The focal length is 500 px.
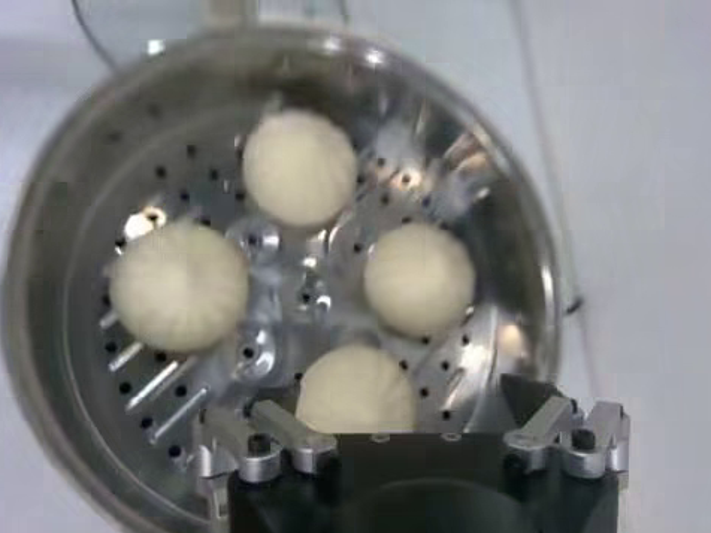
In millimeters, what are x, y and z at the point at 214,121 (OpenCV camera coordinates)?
(-93, -96, 333)

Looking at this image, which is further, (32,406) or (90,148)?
(90,148)

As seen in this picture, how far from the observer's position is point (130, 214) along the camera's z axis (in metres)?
0.31

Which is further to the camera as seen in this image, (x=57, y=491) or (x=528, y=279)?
(x=57, y=491)

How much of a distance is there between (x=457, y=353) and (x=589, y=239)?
29.3 cm

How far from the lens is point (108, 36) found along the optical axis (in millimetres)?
503

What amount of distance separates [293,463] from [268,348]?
0.526ft

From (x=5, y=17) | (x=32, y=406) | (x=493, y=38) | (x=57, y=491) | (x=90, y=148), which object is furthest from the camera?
(x=493, y=38)

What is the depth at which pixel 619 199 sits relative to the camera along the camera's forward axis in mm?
539

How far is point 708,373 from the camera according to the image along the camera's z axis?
507mm

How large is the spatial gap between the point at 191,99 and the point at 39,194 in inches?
4.42

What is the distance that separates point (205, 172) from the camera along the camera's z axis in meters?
0.33

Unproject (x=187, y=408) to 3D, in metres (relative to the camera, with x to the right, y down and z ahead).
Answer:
(-0.096, 0.081, 0.288)

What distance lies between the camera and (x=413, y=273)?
11.82 inches

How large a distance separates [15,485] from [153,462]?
193mm

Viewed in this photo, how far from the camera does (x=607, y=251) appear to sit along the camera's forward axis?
0.53 m

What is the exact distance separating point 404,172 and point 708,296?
41.8cm

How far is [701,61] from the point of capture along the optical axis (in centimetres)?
56.4

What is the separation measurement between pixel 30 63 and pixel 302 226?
0.36m

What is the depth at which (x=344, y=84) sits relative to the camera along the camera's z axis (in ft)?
1.06

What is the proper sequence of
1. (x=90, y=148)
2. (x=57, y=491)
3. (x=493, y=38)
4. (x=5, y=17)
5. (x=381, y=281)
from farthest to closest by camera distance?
(x=493, y=38) > (x=5, y=17) > (x=57, y=491) > (x=381, y=281) > (x=90, y=148)

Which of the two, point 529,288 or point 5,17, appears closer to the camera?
point 529,288

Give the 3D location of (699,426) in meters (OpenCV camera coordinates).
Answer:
(0.359, 0.166, 0.491)
